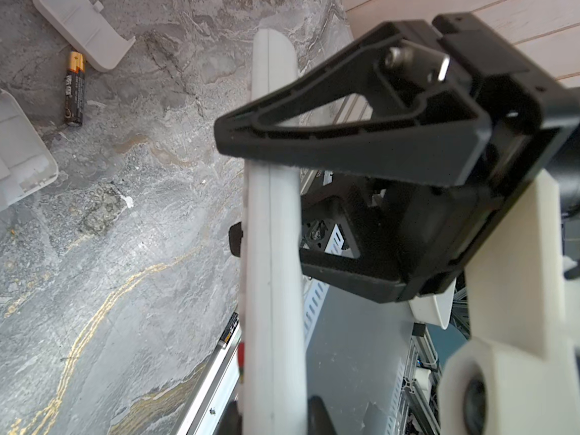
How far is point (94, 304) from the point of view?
220 mm

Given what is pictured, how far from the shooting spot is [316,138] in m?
0.110

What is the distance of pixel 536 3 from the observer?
21.53 inches

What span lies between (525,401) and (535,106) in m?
0.075

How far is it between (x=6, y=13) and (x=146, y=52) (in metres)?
0.089

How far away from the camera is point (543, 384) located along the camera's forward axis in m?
0.087

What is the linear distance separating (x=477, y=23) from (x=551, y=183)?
59 mm

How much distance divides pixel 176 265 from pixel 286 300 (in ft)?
0.682

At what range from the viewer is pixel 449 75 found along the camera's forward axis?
0.109 m

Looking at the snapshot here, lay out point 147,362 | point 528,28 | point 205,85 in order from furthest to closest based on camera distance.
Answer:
point 528,28, point 205,85, point 147,362

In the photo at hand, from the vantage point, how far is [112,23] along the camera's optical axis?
24.0cm

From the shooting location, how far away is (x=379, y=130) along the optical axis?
0.106 meters

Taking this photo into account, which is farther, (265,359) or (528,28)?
(528,28)

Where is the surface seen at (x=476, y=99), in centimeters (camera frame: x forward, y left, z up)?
(11.2, -5.9, 3.5)

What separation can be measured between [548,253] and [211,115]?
0.277 metres

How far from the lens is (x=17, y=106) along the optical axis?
18.3cm

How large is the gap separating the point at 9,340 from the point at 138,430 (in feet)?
0.367

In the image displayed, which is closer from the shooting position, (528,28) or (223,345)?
(223,345)

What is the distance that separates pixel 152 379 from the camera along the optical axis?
9.96 inches

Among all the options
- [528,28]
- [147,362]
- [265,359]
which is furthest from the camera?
[528,28]

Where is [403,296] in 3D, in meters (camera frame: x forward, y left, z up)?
(0.163, -0.053, -0.035)

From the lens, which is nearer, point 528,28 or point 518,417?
point 518,417

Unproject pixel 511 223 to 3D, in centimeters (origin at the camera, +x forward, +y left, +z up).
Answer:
(12.5, -7.8, -0.2)
